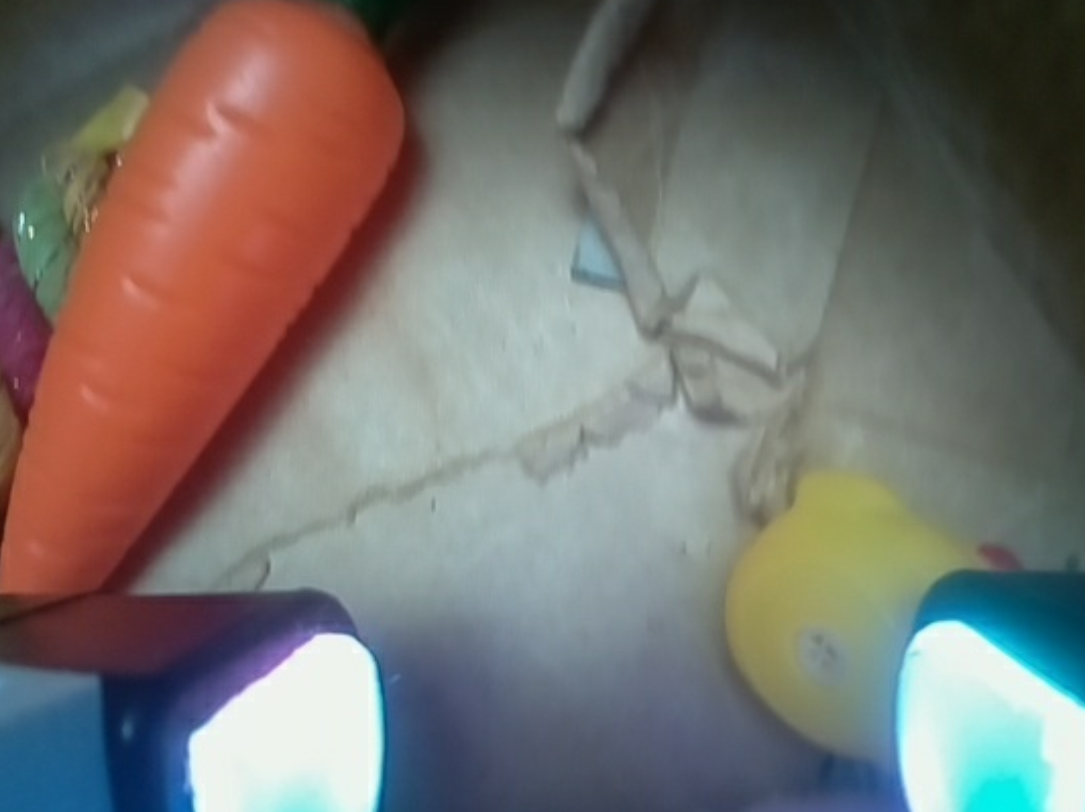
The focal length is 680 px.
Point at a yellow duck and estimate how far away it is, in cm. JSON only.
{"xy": [829, 587], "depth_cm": 8.4}
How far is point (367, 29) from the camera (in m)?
0.09
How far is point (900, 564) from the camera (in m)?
0.08
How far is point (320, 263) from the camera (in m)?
0.09
